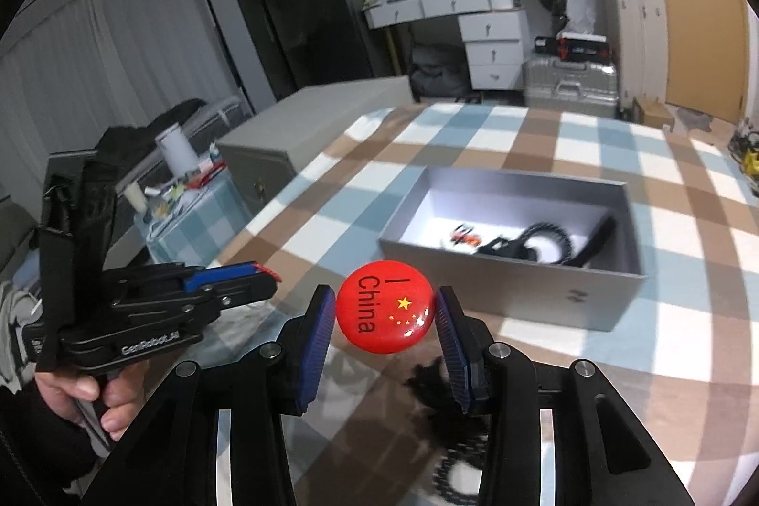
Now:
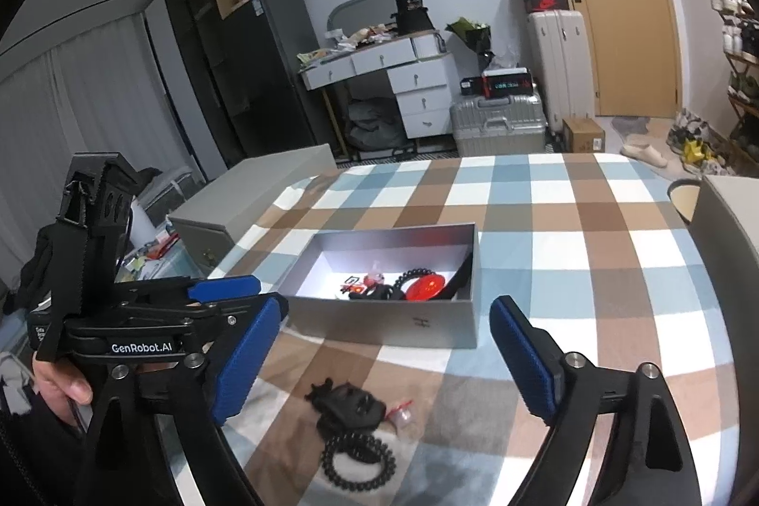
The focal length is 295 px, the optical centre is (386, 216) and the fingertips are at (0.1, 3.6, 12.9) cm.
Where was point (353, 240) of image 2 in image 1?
[467, 180]
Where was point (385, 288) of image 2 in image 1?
[517, 246]
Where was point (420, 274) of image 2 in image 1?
[547, 233]
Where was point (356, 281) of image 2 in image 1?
[469, 231]
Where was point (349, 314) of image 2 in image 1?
[480, 274]
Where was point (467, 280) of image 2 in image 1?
[603, 248]
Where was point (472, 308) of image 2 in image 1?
[639, 286]
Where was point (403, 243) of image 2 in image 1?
[526, 193]
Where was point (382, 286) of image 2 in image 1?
[510, 242]
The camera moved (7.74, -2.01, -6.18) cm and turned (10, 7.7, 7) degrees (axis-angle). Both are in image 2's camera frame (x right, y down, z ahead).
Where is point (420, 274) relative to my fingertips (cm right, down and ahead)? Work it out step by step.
Same point in image 1: (547, 233)
Lens distortion: too large to triangulate
Estimated depth ≈ 31.3 cm
Right of the camera = (x − centre x) × depth / focal length = (420 − 386) × 31.3 / 295 = 3.6 cm
Down from the camera = (y − centre y) × depth / focal length = (274 − 216) × 31.3 / 295 = 6.2 cm
Offset = (right, down, depth) − fingertips = (3.6, 6.2, 31.3) − (0.1, 3.6, 12.9) = (3.5, 2.6, 18.4) cm
Between the fingers? no
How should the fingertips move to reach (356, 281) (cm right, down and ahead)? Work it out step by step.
Same point in image 1: (469, 231)
Lens distortion: small
Without the rotation = (469, 231) rotated by (-10, -7.7, -7) degrees = (433, 274)
Parallax in x = 433 − 356 = 77 px
Pixels from centre = 433 − 386 = 47 px
Depth = (focal length × move right − pixels from centre × move ahead) / parallax = (295 × 7.74 − 47 × (-6.18)) / 77 = (2283.3 − (-290.46)) / 77 = 2573.76 / 77 = 33.4 cm
Right of the camera ≈ -3.5 cm
Down from the camera ≈ 7.5 cm
Offset = (right, down, depth) − fingertips = (-3.5, 7.5, 33.4) − (0.1, 3.6, 12.9) = (-3.6, 3.9, 20.5) cm
Between the fingers? no
